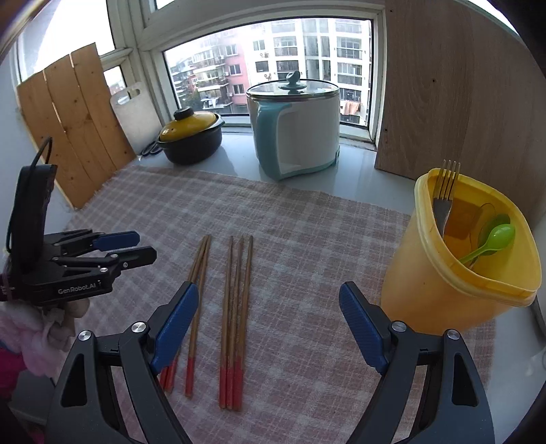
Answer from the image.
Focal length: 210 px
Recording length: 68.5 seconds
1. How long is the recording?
The recording is 68.5 seconds long.
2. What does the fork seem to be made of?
Metal
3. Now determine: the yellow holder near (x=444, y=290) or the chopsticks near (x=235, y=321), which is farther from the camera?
chopsticks
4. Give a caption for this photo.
Chopsticks lie on a table near a window, with a yellow container and pots around them.
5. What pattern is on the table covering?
A fine woven check
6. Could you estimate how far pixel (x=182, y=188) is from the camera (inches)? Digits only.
15.3
